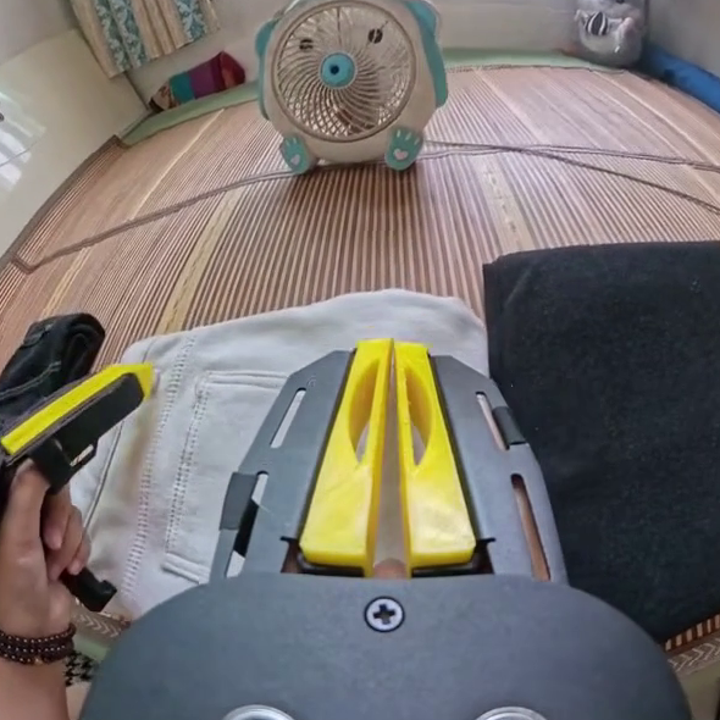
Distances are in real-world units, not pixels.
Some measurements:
> What distance is there between pixel column 613, row 98 and pixel column 677, row 448? A rough figure will do. Reply in plain English.
The actual distance between pixel column 613, row 98 and pixel column 677, row 448 is close to 94 centimeters.
> What distance is there between pixel column 352, row 228 and pixel column 243, row 250? A rough figure will do. Reply in plain English.
The actual distance between pixel column 352, row 228 and pixel column 243, row 250 is close to 15 centimeters.
> What distance is there between pixel column 541, row 189 and pixel column 270, row 108? A rough figure will do. Reply in plain English.
The actual distance between pixel column 541, row 189 and pixel column 270, row 108 is close to 43 centimeters.
